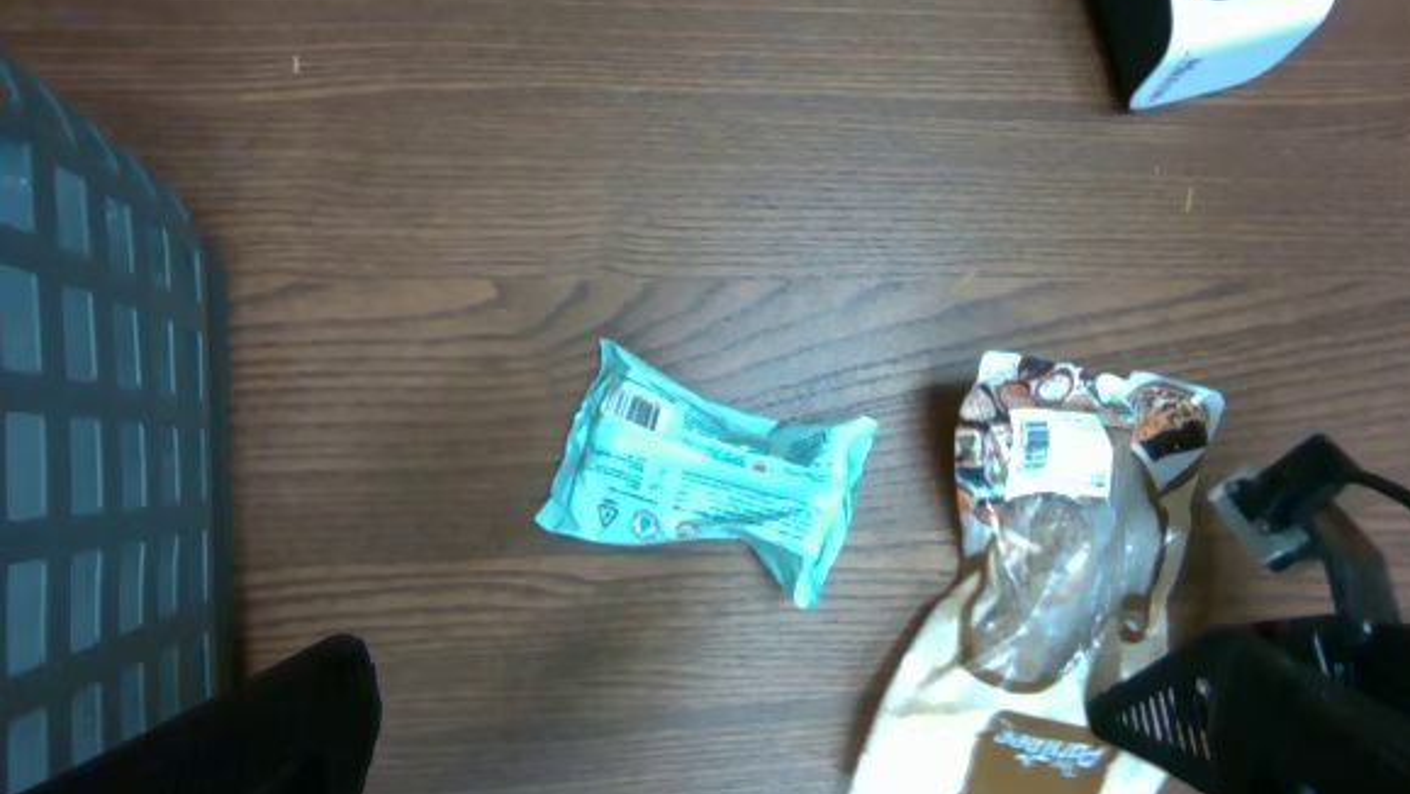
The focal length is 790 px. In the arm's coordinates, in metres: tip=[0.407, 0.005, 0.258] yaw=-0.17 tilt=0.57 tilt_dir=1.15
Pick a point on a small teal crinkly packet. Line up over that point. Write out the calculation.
Small teal crinkly packet: at (685, 471)
Where the gripper would land: (688, 537)
Offset right in the image ≈ -0.003 m
Offset up in the image ≈ 0.027 m
Image right, in the arm's axes = (cos(yaw), sin(yaw)) = (cos(-0.17), sin(-0.17)) = (0.986, -0.169)
Image up, in the arm's axes = (-sin(yaw), cos(yaw)) = (0.169, 0.986)
Move = offset right × image right + offset up × image up = -0.003 × (0.986, -0.169) + 0.027 × (0.169, 0.986) = (0.002, 0.027) m
Goal = tip + move = (0.407, 0.005) + (0.002, 0.027) = (0.409, 0.032) m
Distance to move = √(0.002² + 0.027²) = 0.027 m
Already lined up (within 0.02 m)? 0.027 ≥ 0.02, so no
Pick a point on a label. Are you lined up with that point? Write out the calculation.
Label: at (1062, 451)
Where the gripper would land: (688, 537)
Offset right in the image ≈ 0.166 m
Offset up in the image ≈ 0.039 m
Image right, in the arm's axes = (cos(yaw), sin(yaw)) = (cos(-0.17), sin(-0.17)) = (0.986, -0.169)
Image up, in the arm's axes = (-sin(yaw), cos(yaw)) = (0.169, 0.986)
Move = offset right × image right + offset up × image up = 0.166 × (0.986, -0.169) + 0.039 × (0.169, 0.986) = (0.170, 0.010) m
Goal = tip + move = (0.407, 0.005) + (0.170, 0.010) = (0.577, 0.015) m
Distance to move = √(0.170² + 0.010²) = 0.170 m
Lined up (within 0.02 m)? 0.170 ≥ 0.02, so no
